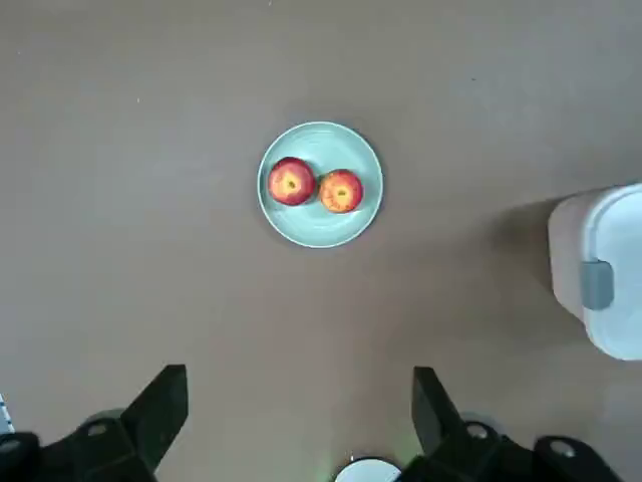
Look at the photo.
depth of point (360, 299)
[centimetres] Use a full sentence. From where the picture was taken, point (360, 299) is about 68.0 centimetres away.
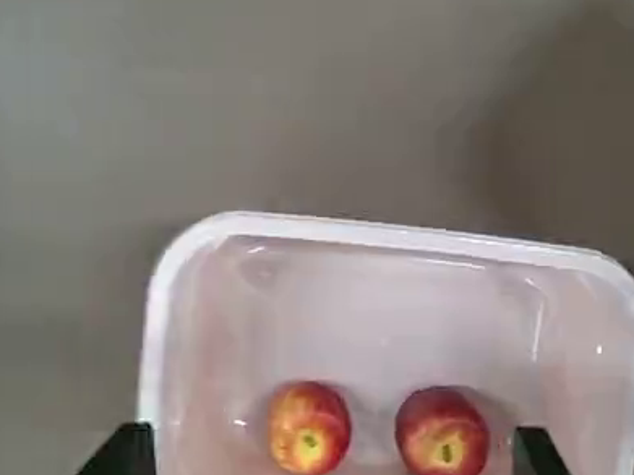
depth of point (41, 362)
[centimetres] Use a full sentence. From where the picture was taken, point (41, 362) is about 55.4 centimetres away.
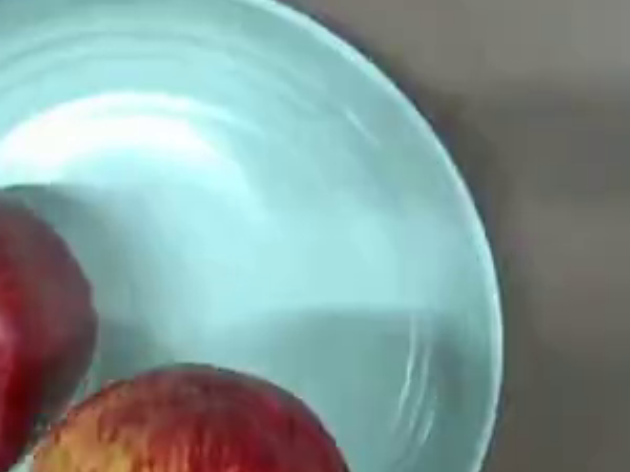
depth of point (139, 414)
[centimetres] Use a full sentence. From where the picture was taken, point (139, 414) is about 13.4 centimetres away.
